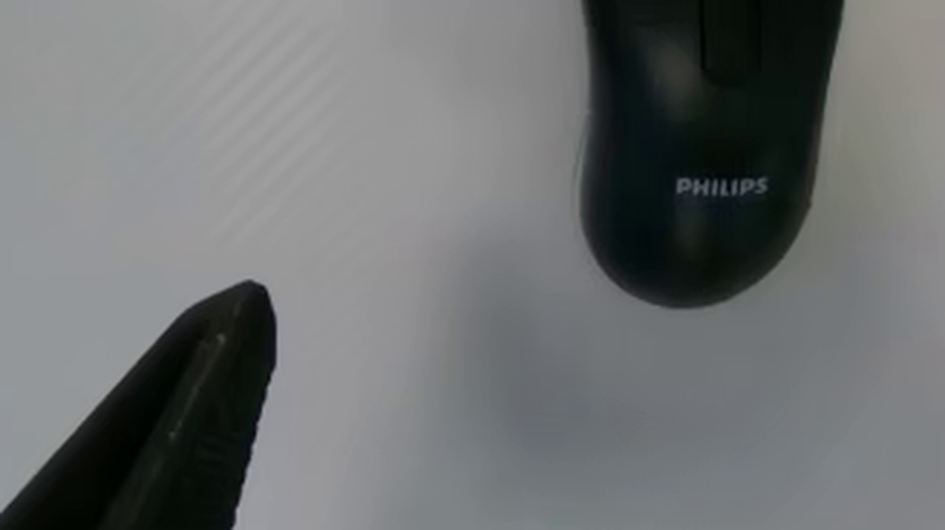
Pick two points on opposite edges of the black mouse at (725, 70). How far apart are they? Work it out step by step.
Actual size ≈ 5.0 cm
Opposite edges: (592, 70), (828, 70)
Size in the image = 828 - 592 = 236 px
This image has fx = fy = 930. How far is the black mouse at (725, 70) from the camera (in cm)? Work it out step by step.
Depth = focal length * actual size / size in the image = 930 * 5.0 / 236 = 19.7 cm
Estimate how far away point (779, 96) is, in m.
0.193
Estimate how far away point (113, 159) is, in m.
0.222
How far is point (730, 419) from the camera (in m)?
0.256
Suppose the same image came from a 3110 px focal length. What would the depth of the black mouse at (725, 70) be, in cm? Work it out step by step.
Depth = focal length * actual size / size in the image = 3110 * 5.0 / 236 = 65.9 cm
